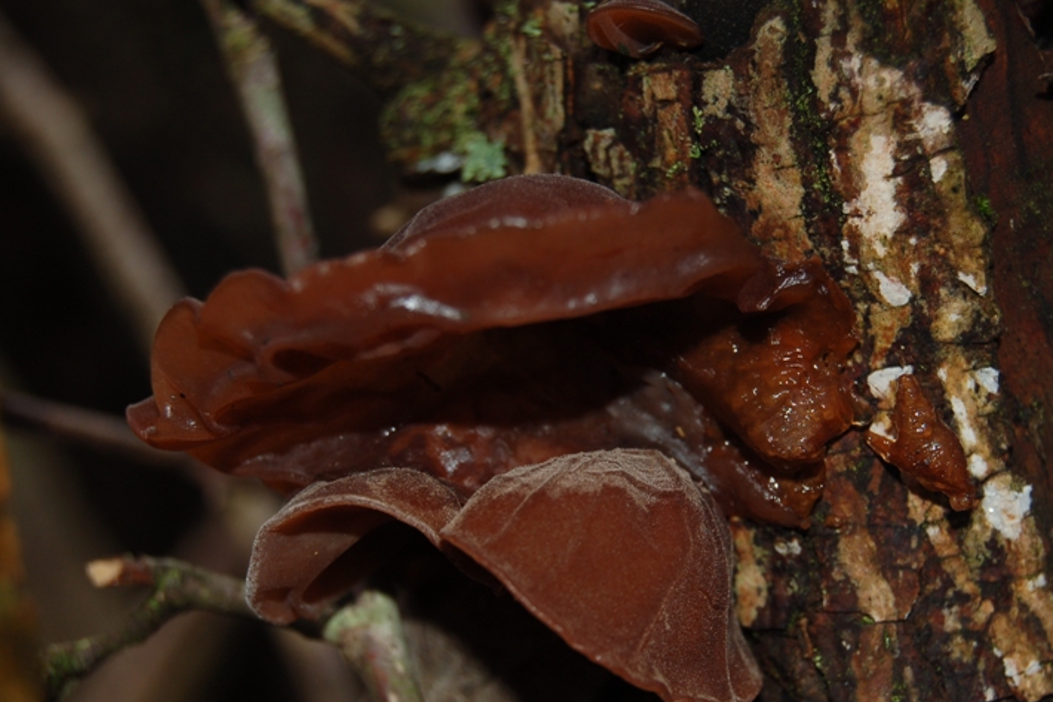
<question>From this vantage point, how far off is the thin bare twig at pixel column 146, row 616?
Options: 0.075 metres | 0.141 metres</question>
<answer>0.141 metres</answer>
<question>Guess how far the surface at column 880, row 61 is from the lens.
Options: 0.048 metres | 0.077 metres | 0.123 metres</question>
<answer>0.123 metres</answer>
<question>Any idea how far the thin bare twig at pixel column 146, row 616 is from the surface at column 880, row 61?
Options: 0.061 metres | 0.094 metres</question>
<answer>0.094 metres</answer>
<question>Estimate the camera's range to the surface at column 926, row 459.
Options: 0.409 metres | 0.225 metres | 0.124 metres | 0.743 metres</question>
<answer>0.124 metres</answer>
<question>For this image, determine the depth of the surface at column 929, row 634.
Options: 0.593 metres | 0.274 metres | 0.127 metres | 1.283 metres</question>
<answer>0.127 metres</answer>
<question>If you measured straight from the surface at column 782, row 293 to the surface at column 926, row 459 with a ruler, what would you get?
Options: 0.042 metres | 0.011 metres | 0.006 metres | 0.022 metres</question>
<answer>0.022 metres</answer>
